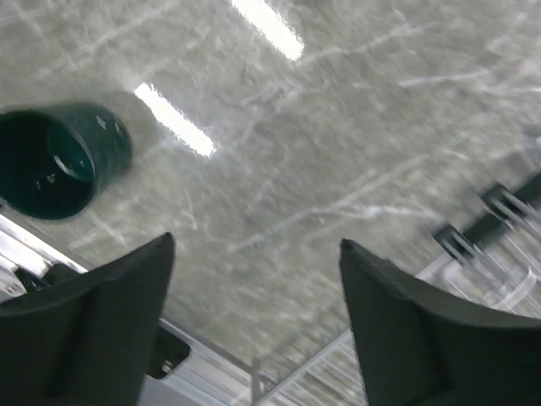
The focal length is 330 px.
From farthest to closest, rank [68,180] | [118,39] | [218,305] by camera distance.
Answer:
[218,305] > [68,180] > [118,39]

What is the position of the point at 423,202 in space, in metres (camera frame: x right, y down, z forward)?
(0.167, -0.003, 0.358)

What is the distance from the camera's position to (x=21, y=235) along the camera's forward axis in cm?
36.0

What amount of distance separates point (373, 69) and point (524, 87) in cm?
15.0

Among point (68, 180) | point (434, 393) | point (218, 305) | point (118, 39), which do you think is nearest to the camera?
point (434, 393)

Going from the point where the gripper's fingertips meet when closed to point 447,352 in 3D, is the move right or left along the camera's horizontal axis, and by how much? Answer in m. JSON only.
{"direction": "right", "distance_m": 0.039}

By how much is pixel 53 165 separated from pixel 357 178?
11.85 inches

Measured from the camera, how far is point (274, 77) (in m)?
0.305

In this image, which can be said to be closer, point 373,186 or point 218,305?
point 373,186

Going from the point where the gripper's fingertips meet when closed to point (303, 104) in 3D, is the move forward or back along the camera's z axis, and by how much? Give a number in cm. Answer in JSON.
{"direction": "forward", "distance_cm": 16.6}

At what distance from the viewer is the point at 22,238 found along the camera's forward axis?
36.1 centimetres

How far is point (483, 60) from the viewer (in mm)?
304

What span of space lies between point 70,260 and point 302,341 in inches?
11.75

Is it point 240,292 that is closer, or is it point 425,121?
point 425,121

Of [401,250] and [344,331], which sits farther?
[344,331]

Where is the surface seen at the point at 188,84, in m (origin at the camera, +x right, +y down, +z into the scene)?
(-0.075, -0.112, 0.306)

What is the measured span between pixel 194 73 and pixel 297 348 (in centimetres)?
35.5

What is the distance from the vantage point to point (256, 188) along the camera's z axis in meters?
0.347

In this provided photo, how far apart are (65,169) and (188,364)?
0.288 metres

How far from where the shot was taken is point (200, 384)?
0.454m

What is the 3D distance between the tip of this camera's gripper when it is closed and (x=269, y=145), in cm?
19.6

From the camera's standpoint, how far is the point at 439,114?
1.057 ft

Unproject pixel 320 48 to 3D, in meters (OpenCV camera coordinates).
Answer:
(0.046, -0.141, 0.297)

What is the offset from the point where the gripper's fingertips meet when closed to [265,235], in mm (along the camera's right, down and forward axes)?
(1, 16, 219)

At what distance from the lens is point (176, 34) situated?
0.289m

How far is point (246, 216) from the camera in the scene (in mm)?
359

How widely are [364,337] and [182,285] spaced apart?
0.315m
